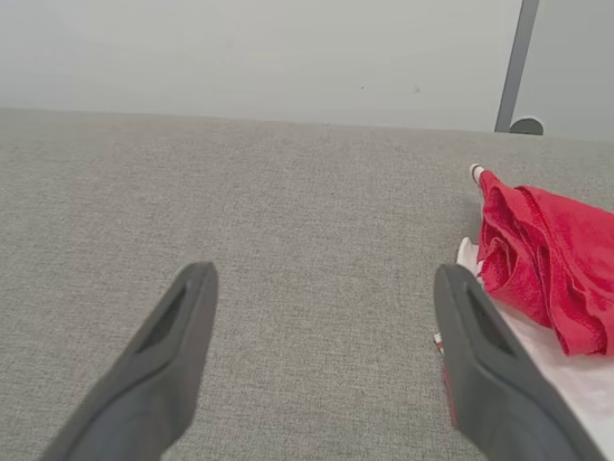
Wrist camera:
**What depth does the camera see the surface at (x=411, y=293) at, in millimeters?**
311 millimeters

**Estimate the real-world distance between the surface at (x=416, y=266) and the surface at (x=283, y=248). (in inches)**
3.1 inches

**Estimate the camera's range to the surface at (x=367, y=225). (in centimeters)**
35.2 centimeters

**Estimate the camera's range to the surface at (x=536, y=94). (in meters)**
0.720 meters

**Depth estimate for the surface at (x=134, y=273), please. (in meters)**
0.317 meters

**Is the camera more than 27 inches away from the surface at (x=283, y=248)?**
no

